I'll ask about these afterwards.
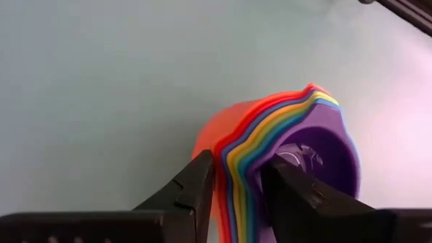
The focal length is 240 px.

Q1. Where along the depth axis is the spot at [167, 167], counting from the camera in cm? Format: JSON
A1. {"estimate_cm": 15.5}

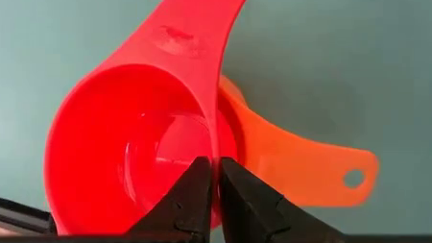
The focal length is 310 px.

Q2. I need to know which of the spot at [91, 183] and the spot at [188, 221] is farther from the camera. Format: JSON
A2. {"estimate": "spot at [91, 183]"}

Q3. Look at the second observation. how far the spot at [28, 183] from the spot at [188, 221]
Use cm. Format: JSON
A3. {"estimate_cm": 22.6}

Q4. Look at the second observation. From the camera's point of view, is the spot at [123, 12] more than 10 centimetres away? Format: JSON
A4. {"estimate": true}

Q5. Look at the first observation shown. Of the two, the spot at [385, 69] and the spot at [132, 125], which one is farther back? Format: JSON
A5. {"estimate": "spot at [385, 69]"}

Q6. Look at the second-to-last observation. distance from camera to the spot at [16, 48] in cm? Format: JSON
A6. {"estimate_cm": 14.2}

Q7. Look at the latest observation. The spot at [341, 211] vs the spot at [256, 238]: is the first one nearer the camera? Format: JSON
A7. {"estimate": false}

